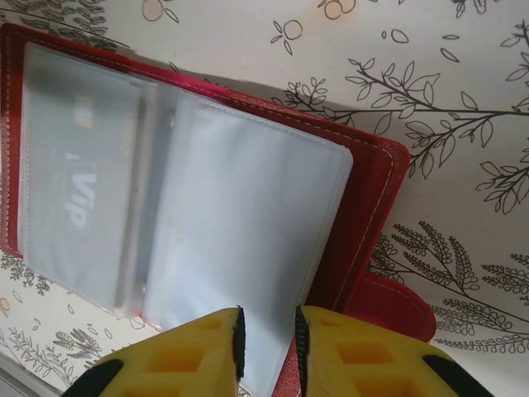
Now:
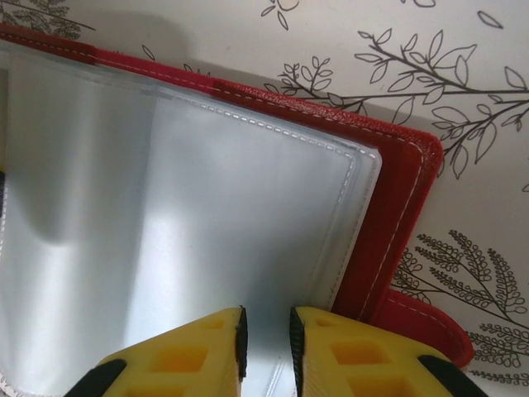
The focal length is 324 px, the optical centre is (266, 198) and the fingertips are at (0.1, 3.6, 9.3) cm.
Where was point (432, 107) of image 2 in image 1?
[406, 121]
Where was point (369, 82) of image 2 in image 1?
[356, 99]
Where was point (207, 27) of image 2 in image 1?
[224, 50]
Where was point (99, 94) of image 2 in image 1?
[129, 97]
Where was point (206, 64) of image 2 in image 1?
[223, 79]
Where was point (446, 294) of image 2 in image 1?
[416, 274]
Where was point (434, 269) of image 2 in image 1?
[406, 253]
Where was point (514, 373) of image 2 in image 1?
[470, 340]
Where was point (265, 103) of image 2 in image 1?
[266, 111]
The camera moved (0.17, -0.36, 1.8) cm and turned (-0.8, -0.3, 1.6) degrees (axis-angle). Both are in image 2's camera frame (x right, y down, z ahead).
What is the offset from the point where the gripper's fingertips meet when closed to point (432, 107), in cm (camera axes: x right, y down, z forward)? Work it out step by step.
Match in image 1: (406, 121)
Lens distortion: small
Corrected for the turn = (406, 121) rotated by (0.8, 0.3, -1.6) degrees = (406, 112)
Disparity in x = 406 - 432 = -26 px
Pixels from centre = 406 - 266 = 140 px
Depth = (focal length * move right - pixels from centre * move ahead) / disparity = (324 * 0.17 - 140 * 1.8) / (-26) = (55.08 - 252) / (-26) = -196.92 / (-26) = 7.6 cm
Right of the camera = (x - centre x) * depth / focal length = (432 - 266) * 7.6 / 324 = 3.9 cm
Down from the camera = (y - centre y) * depth / focal length = (107 - 198) * 7.6 / 324 = -2.1 cm
Offset = (right, down, depth) - fingertips = (3.9, -2.1, 7.6) - (0.1, 3.6, 9.3) = (3.8, -5.7, -1.7) cm
Between the fingers? no
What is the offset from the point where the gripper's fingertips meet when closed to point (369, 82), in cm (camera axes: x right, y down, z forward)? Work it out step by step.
Match in image 1: (356, 99)
Lens distortion: small
Corrected for the turn = (356, 99) rotated by (0.8, 0.3, -1.6) degrees = (355, 91)
Disparity in x = 355 - 369 = -14 px
Pixels from centre = 355 - 266 = 89 px
Depth = (focal length * move right - pixels from centre * move ahead) / disparity = (324 * 0.17 - 89 * 1.8) / (-14) = (55.08 - 160.2) / (-14) = -105.12 / (-14) = 7.5 cm
Right of the camera = (x - centre x) * depth / focal length = (369 - 266) * 7.5 / 324 = 2.4 cm
Down from the camera = (y - centre y) * depth / focal length = (82 - 198) * 7.5 / 324 = -2.7 cm
Offset = (right, down, depth) - fingertips = (2.4, -2.7, 7.5) - (0.1, 3.6, 9.3) = (2.3, -6.3, -1.8) cm
Between the fingers? no
